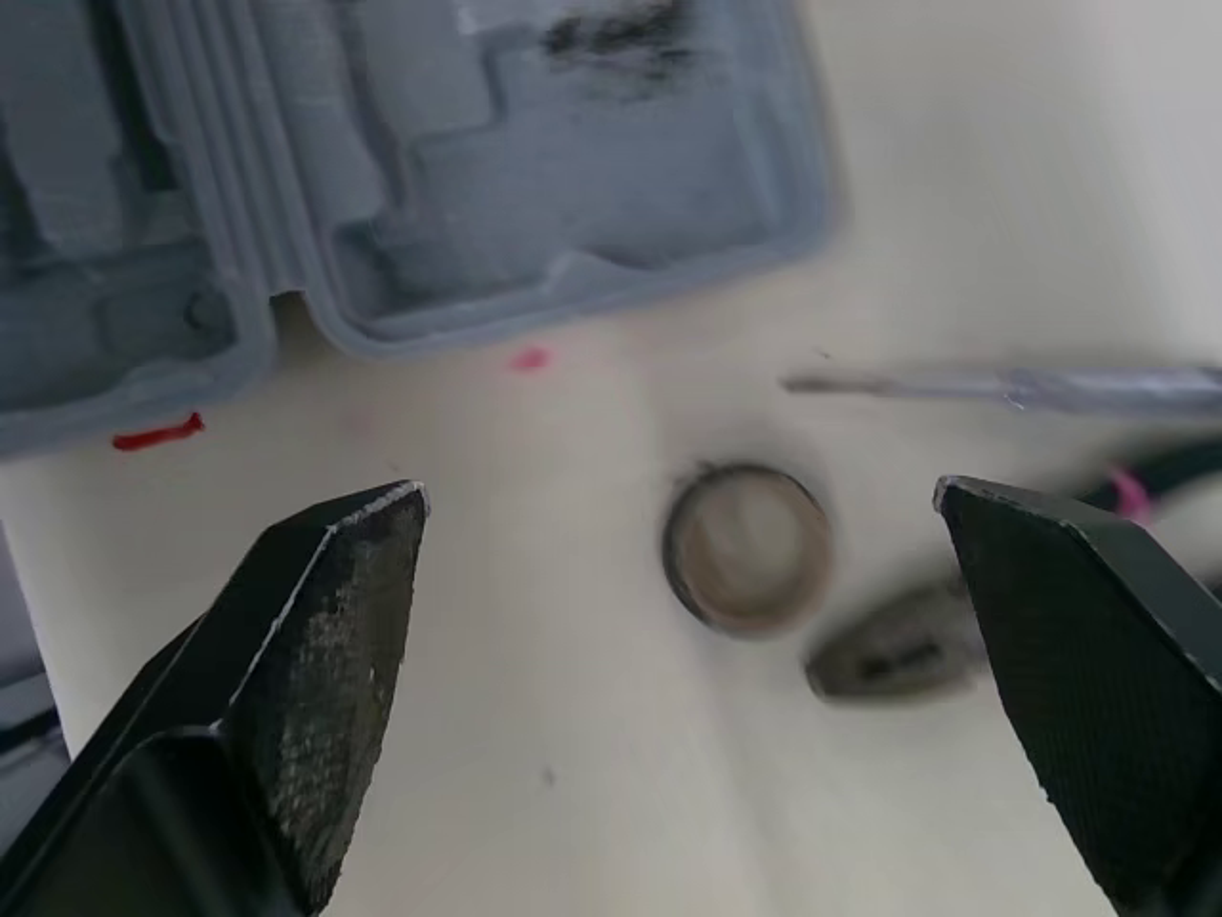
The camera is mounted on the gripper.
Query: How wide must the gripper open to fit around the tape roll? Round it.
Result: about 4 centimetres
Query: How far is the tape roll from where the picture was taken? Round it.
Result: about 18 centimetres
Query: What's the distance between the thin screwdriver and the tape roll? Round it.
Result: about 8 centimetres
